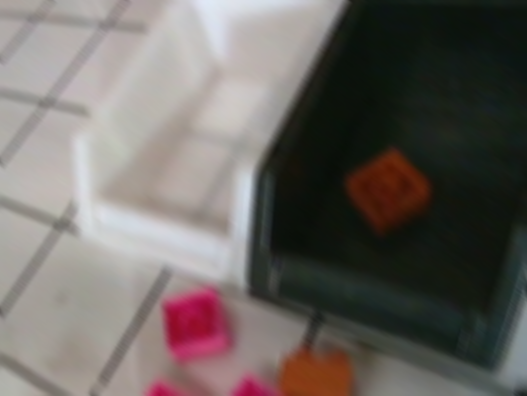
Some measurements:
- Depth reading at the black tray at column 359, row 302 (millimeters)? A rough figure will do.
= 263
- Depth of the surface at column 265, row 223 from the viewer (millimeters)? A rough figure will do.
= 271
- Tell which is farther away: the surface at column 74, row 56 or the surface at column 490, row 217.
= surface at column 74, row 56
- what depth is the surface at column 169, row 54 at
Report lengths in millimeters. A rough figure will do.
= 368
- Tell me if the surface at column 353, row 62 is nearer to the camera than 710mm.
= yes
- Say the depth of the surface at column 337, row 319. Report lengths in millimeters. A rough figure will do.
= 271
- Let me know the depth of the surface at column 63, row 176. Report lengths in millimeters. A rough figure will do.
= 413
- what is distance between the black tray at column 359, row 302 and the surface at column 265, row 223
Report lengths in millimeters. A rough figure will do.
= 57
